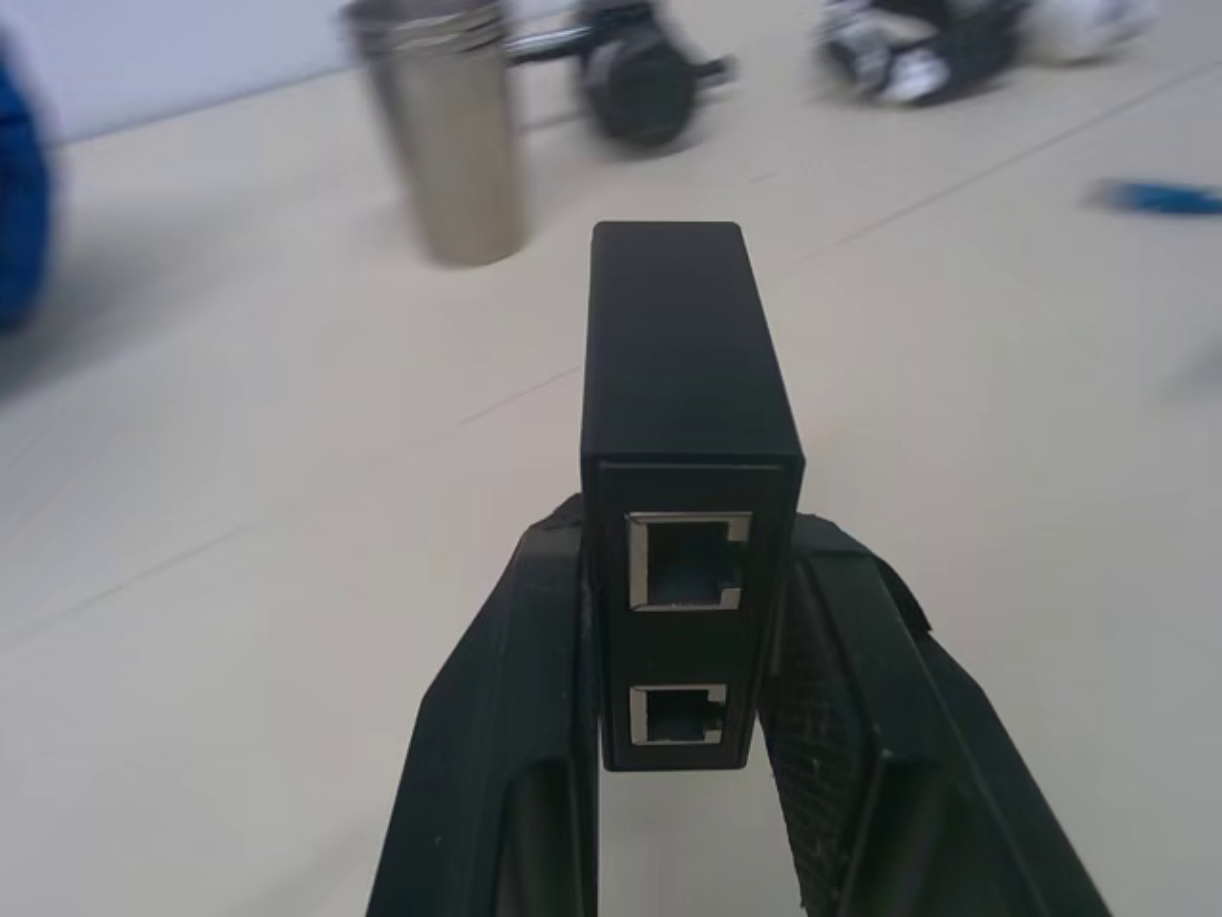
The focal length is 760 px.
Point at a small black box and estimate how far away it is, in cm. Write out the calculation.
Pixel: (680, 476)
Opposite edges: (583, 496), (799, 496)
Apparent size = 799 - 583 = 216 px
Real size ≈ 2.0 cm
Distance = focal length · real size / apparent size = 760 · 2.0 / 216 = 7.0 cm
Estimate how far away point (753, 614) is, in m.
0.08
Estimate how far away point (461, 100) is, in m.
0.27
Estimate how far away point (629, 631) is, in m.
0.08
